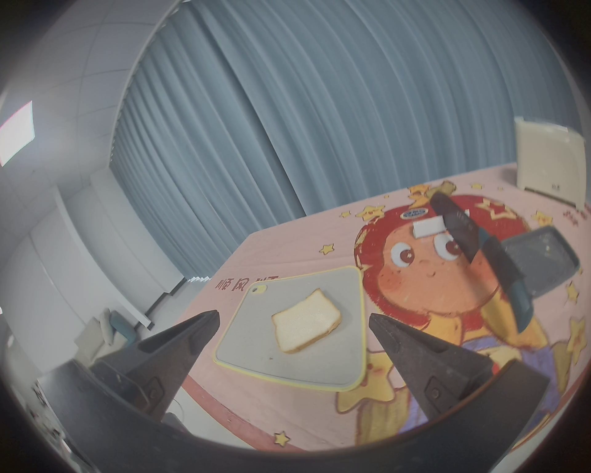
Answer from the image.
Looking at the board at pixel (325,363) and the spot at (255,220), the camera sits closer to the board at pixel (325,363).
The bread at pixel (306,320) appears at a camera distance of 21.8 cm.
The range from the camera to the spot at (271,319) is 24.7 cm.
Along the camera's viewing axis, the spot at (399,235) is 28.0 cm out.
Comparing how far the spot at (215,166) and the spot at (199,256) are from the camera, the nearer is the spot at (215,166).
